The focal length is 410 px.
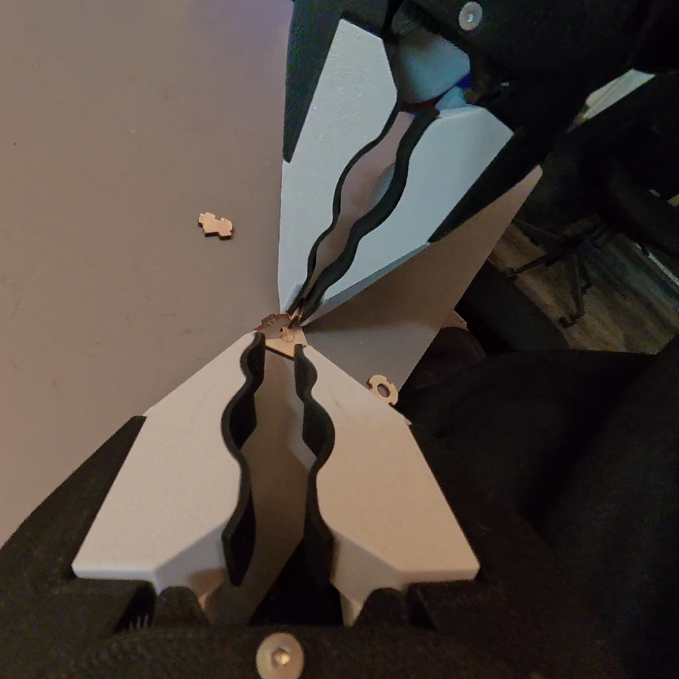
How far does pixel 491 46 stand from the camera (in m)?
0.129

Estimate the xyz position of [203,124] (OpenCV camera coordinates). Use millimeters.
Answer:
(-82, -123, 244)

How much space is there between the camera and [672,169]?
6.649ft

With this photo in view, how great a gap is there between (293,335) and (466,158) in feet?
0.310

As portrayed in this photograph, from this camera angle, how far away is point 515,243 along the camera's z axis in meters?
2.472

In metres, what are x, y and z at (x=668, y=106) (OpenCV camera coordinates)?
(1.260, -0.887, 1.901)

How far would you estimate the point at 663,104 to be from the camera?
1.906m

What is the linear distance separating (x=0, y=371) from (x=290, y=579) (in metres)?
0.116

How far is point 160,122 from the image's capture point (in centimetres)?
22.4

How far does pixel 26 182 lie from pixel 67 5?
150mm

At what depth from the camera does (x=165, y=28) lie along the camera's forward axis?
279mm

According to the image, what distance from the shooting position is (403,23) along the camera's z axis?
5.08 inches

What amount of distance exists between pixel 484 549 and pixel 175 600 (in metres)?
0.050

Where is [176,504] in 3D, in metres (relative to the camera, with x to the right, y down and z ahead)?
(-0.030, 0.031, 0.068)

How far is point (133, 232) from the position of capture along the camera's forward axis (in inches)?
6.78

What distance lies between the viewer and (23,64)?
19.1 cm
